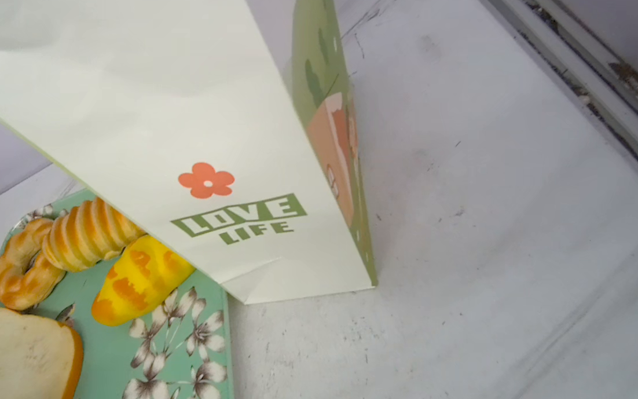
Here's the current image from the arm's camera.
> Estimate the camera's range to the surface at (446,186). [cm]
Estimated at 33.0 cm.
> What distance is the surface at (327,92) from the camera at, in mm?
206 mm or so.
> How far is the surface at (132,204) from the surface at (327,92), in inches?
roughly 4.4 in
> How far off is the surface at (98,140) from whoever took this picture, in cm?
Its depth is about 15.2 cm.
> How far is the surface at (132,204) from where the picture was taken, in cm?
I'd estimate 18.9 cm.
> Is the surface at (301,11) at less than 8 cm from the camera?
no
